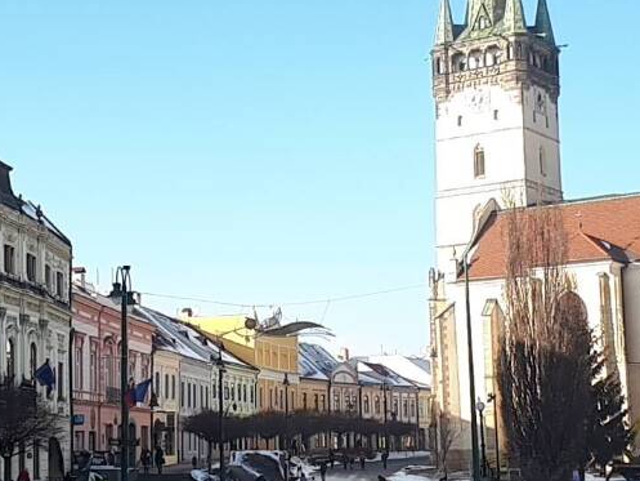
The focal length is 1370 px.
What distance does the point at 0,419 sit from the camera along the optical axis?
38985 mm

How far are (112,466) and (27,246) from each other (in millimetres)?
10248

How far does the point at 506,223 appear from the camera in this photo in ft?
206

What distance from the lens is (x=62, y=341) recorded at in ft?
198

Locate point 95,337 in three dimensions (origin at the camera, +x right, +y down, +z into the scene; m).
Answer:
(-10.86, 4.68, 66.62)

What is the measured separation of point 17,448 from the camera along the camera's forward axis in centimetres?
4861

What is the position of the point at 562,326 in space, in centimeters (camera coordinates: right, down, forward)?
(979, 349, 5542)

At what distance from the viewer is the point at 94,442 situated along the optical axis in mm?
64781

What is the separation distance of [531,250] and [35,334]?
836 inches

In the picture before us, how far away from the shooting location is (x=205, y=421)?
7731 centimetres

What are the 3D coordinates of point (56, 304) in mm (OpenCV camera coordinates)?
(-11341, 2766, 59051)

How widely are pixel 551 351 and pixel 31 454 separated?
20886mm

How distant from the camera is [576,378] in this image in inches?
2096

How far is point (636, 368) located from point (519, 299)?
937 inches

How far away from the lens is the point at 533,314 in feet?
185

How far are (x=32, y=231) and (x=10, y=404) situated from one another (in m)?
17.5

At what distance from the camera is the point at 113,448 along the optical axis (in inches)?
2619

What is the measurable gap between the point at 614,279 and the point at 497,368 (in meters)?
25.9
